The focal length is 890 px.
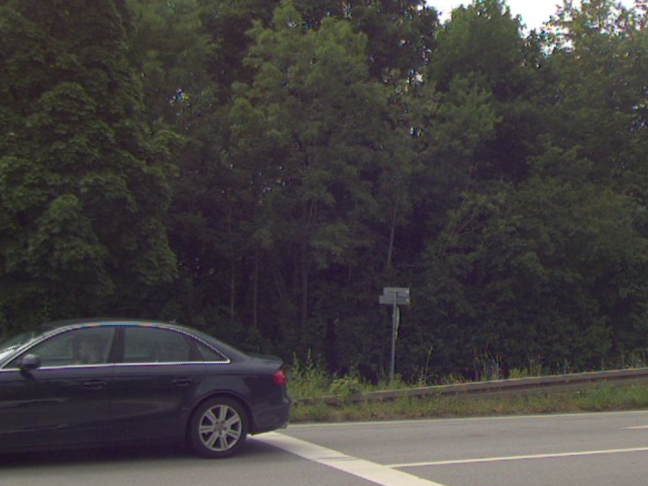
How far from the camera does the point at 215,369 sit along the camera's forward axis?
954cm

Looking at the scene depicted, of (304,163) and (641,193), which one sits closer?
(304,163)

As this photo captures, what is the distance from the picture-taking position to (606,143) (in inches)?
1364

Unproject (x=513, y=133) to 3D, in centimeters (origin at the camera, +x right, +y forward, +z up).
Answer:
(708, 3320, 389)

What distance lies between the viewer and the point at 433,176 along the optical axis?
97.9 ft

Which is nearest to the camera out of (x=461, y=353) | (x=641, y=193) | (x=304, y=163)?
(x=304, y=163)

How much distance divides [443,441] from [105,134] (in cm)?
1155

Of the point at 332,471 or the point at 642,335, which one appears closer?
the point at 332,471

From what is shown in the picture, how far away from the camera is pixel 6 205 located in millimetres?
18766

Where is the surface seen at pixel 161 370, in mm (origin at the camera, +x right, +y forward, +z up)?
(-1657, 9211, -1251)

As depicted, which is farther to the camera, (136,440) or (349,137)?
(349,137)

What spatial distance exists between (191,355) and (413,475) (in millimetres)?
3407

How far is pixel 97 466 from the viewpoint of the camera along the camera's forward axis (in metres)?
8.20

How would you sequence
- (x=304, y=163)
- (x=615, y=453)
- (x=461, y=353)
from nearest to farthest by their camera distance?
(x=615, y=453) → (x=304, y=163) → (x=461, y=353)

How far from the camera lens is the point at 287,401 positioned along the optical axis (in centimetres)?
987

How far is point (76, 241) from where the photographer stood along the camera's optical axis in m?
18.1

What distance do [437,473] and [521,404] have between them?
703 centimetres

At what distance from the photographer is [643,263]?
31116 mm

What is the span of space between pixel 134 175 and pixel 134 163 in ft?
0.96

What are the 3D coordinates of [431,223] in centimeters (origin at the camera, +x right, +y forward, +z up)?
(370, 3053, 65)

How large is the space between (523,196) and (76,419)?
22389 mm

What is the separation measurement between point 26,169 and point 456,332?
14940 millimetres

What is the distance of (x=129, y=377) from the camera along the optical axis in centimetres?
907
